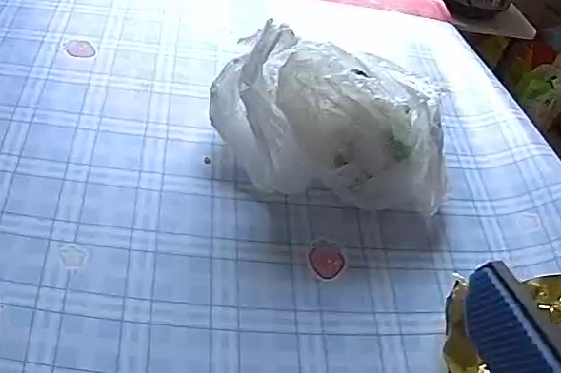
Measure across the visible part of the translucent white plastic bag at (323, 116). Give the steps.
True span ≈ 16.6 cm
Opposite edges: (210, 99), (442, 134)
Apparent span = √((442 − 210)² + (134 − 99)²) = 235 px
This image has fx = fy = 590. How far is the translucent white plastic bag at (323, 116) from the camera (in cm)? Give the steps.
Depth = focal length × true span ÷ apparent span = 590 × 16.6 ÷ 235 = 41.7 cm
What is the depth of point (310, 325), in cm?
33.7
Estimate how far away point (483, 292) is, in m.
0.103
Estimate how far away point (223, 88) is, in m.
0.413
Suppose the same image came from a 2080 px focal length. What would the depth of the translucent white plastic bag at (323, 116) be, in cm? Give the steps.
Depth = focal length × true span ÷ apparent span = 2080 × 16.6 ÷ 235 = 146.9 cm
